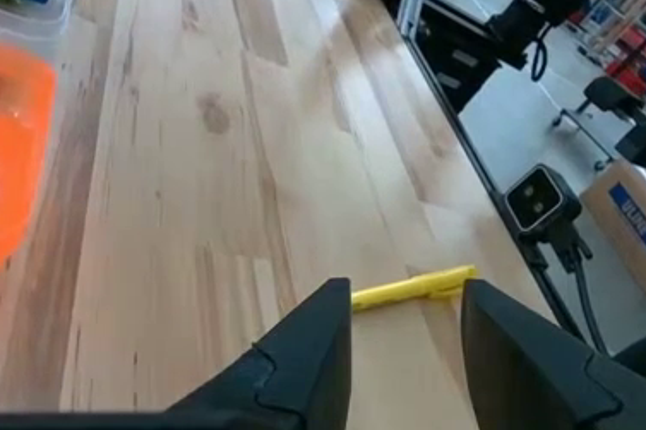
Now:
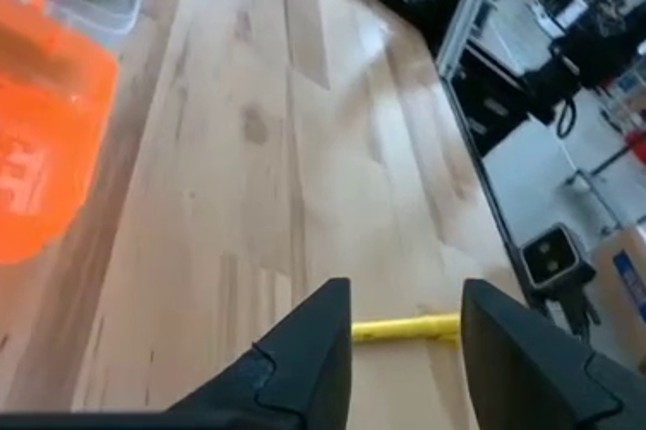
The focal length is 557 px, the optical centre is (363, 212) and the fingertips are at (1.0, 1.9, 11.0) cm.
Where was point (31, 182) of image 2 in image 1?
out of view
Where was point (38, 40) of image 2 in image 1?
out of view
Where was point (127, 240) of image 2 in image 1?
[94, 249]
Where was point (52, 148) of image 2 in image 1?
out of view
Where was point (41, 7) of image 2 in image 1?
out of view
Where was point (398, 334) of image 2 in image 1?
[388, 298]
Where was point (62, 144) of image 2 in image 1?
[9, 162]
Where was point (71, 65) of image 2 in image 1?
[7, 81]
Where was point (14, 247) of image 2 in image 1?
out of view
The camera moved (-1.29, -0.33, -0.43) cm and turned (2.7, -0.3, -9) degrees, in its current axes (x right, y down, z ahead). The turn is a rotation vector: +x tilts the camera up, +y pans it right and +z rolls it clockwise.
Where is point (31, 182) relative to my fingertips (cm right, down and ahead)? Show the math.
Same point in image 1: out of view, so can't triangulate
Depth ≈ 21.0 cm
Right of the camera ≈ -12.7 cm
Down from the camera ≈ -1.1 cm
Offset = (right, down, depth) − fingertips = (-12.7, -1.1, 21.0) − (1.0, 1.9, 11.0) = (-13.7, -3.0, 10.0) cm
Between the fingers? no
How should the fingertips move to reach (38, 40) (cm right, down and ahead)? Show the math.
Same point in image 1: out of view, so can't triangulate
Depth ≈ 25.2 cm
Right of the camera ≈ -14.9 cm
Down from the camera ≈ -7.9 cm
Offset = (right, down, depth) − fingertips = (-14.9, -7.9, 25.2) − (1.0, 1.9, 11.0) = (-15.9, -9.8, 14.2) cm
Between the fingers? no
